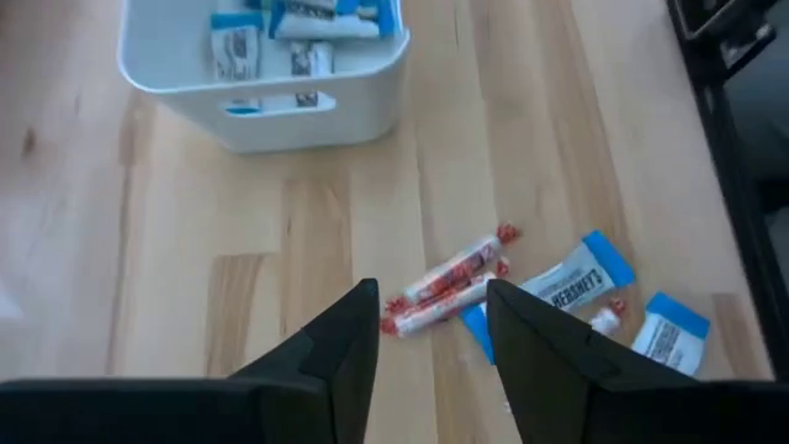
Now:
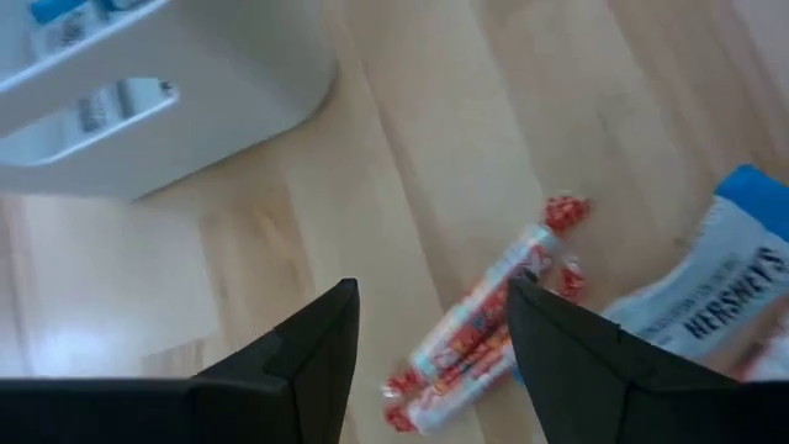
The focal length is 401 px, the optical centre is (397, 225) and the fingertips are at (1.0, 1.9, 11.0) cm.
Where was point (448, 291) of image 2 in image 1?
[432, 259]
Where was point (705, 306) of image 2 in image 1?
[562, 291]
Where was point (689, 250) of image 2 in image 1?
[560, 262]
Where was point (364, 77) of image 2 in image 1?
[413, 127]
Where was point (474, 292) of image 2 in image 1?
[448, 261]
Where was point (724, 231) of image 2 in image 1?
[579, 257]
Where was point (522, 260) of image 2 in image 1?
[479, 250]
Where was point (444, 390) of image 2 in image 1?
[419, 311]
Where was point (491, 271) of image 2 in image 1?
[461, 253]
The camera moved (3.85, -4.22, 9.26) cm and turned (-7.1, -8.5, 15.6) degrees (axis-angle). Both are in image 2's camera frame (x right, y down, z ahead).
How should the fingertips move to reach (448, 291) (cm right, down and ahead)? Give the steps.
Same point in image 1: (432, 259)
Lens distortion: small
With the camera's turn undone = (432, 259) rotated by (7.1, 8.5, -15.6) degrees = (494, 191)
Parallax in y = 191 - 291 = -100 px
Pixels from centre = 191 - 225 = -34 px
Depth = (focal length * move down - pixels from centre * move ahead) / parallax = (401 * (-4.22) - (-34) * 9.26) / (-100) = (-1692.22 - (-314.84)) / (-100) = -1377.38 / (-100) = 13.8 cm
Right of the camera = (x - centre x) * depth / focal length = (448 - 397) * 13.8 / 401 = 1.8 cm
Down from the camera = (y - centre y) * depth / focal length = (291 - 225) * 13.8 / 401 = 2.3 cm
Offset = (right, down, depth) - fingertips = (1.8, 2.3, 13.8) - (1.0, 1.9, 11.0) = (0.8, 0.4, 2.8) cm
Is that point where the fingertips would close? no
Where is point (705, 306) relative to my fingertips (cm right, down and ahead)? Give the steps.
Same point in image 1: (562, 291)
Lens distortion: small
With the camera's turn undone = (562, 291) rotated by (7.1, 8.5, -15.6) degrees = (641, 186)
Parallax in y = 186 - 306 = -120 px
Pixels from centre = 186 - 225 = -39 px
Depth = (focal length * move down - pixels from centre * move ahead) / parallax = (401 * (-4.22) - (-39) * 9.26) / (-120) = (-1692.22 - (-361.14)) / (-120) = -1331.08 / (-120) = 11.1 cm
Right of the camera ≈ 8.7 cm
Down from the camera ≈ 2.3 cm
Offset = (right, down, depth) - fingertips = (8.7, 2.3, 11.1) - (1.0, 1.9, 11.0) = (7.7, 0.4, 0.1) cm
Is that point where the fingertips would close? no
